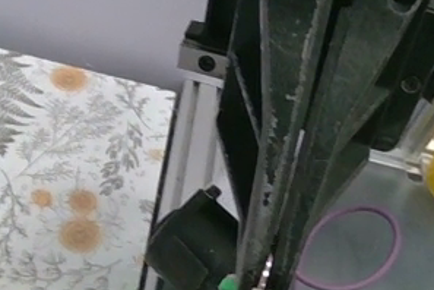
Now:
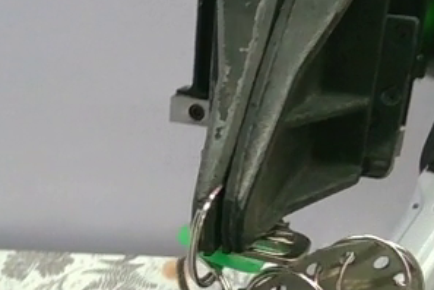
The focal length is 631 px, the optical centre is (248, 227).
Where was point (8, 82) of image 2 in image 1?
out of view
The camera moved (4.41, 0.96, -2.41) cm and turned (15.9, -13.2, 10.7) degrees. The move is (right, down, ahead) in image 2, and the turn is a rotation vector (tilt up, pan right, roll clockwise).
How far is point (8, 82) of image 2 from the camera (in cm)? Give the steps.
In image 1: out of view, so can't triangulate
Depth ≈ 69.5 cm
